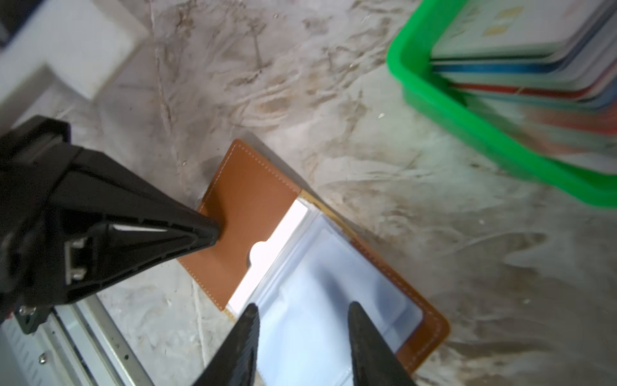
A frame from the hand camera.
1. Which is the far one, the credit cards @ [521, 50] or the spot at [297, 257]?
spot at [297, 257]
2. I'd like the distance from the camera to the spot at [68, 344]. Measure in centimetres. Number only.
22.1
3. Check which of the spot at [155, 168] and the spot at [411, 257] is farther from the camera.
spot at [155, 168]
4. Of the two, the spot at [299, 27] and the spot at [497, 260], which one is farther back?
spot at [299, 27]
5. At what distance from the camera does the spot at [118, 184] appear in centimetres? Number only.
11.4
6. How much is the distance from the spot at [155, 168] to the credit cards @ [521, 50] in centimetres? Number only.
24.0
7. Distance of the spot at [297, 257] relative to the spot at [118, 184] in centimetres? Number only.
10.5
